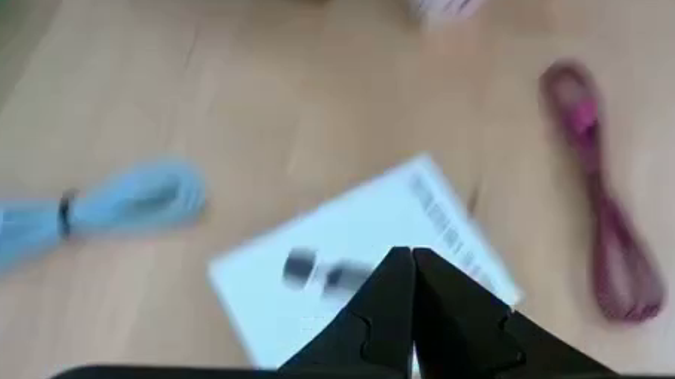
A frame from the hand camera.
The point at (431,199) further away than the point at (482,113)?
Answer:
No
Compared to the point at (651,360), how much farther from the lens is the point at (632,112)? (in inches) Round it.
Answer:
About 2 inches
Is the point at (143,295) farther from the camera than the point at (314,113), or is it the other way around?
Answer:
The point at (314,113)
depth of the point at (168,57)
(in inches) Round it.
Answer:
About 10 inches
